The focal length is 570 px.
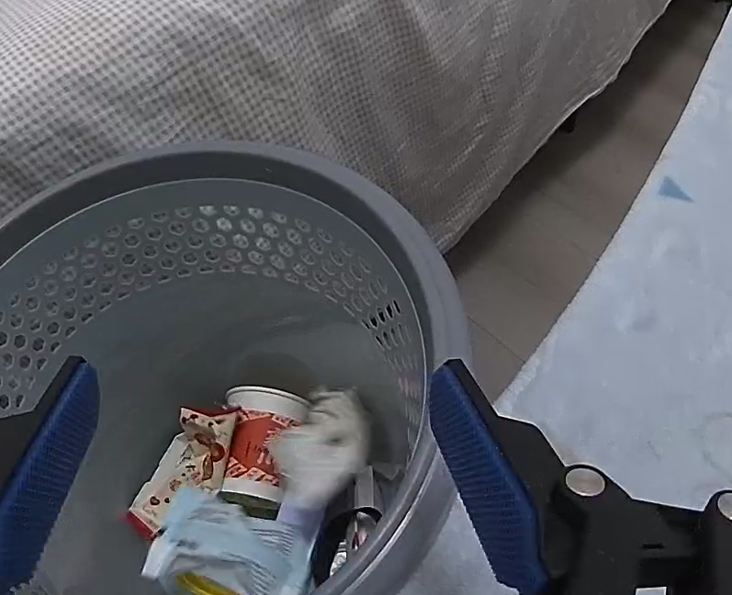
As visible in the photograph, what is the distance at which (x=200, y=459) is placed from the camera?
39.4cm

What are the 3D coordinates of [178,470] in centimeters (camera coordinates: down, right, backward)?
(13.4, -13.6, -39.6)

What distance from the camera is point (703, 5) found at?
112.5 centimetres

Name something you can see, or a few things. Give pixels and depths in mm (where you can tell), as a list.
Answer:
- crumpled paper [334, 438]
- grey basket [82, 241]: 292 mm

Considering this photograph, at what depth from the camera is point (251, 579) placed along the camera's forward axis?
34.1 centimetres

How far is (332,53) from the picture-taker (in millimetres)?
403

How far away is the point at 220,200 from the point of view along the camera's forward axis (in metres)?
0.298

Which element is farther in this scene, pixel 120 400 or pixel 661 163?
pixel 120 400

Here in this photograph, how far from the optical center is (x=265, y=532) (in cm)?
36.1

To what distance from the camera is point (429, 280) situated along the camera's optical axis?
0.212m

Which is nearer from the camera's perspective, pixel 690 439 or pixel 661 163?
pixel 690 439

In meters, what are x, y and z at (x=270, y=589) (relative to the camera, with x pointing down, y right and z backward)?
(0.198, -0.055, -0.340)

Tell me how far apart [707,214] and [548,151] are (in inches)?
27.00

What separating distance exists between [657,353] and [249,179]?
21.1 cm

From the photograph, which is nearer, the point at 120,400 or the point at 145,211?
the point at 145,211

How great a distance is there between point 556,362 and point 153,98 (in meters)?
0.281

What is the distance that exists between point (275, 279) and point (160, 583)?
0.259 meters

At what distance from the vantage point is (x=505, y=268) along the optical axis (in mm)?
766
